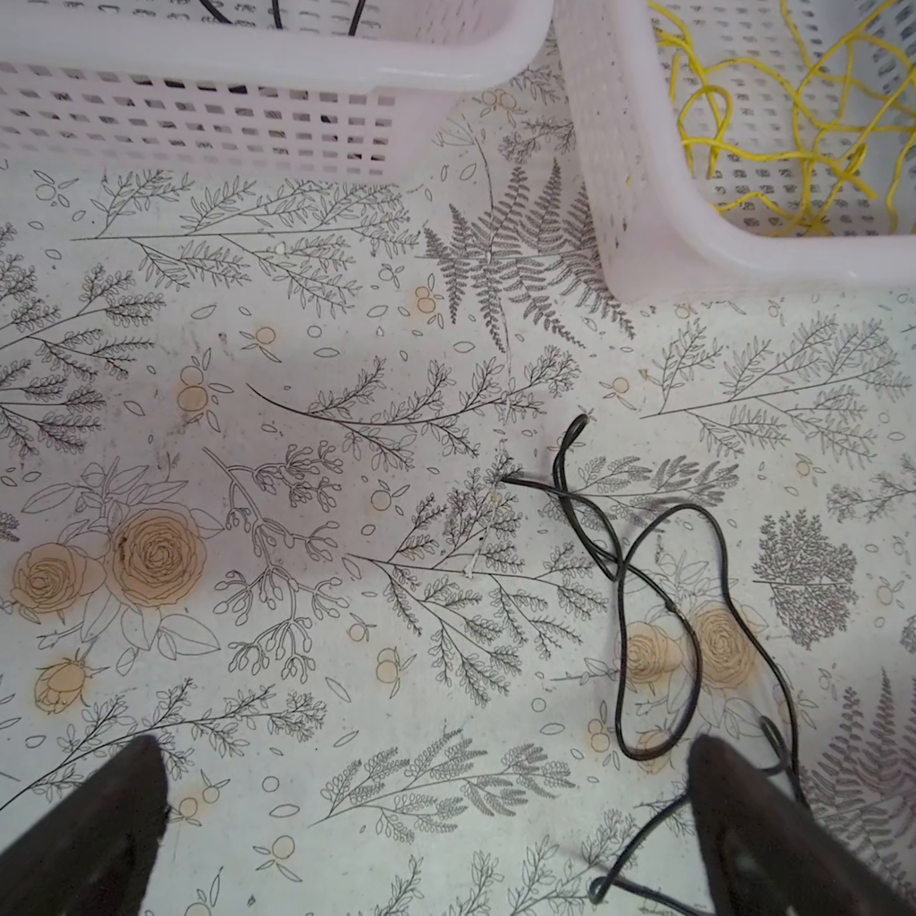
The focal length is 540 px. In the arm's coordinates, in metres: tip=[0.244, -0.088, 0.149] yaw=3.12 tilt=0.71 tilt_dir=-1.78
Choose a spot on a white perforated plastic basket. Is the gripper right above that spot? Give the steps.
White perforated plastic basket: pixel (55, 51)
Where the gripper would land: (374, 667)
Offset right in the picture: about -0.099 m
Offset up in the picture: about 0.167 m
Picture right, in the arm's axes = (cos(yaw), sin(yaw)) = (cos(3.12), sin(3.12)) = (-1.000, 0.022)
Picture up, in the arm's axes = (-sin(yaw), cos(yaw)) = (-0.022, -1.000)
Move = offset right * picture right + offset up * picture up = -0.099 * (-1.000, 0.022) + 0.167 * (-0.022, -1.000) = (0.095, -0.169) m
New position = tip + move = (0.244, -0.088) + (0.095, -0.169) = (0.339, -0.257) m
Distance to move = sqrt(0.095^2 + (-0.169)^2) = 0.194 m
Lined up (within 0.02 m)? 0.194 >= 0.02, so no
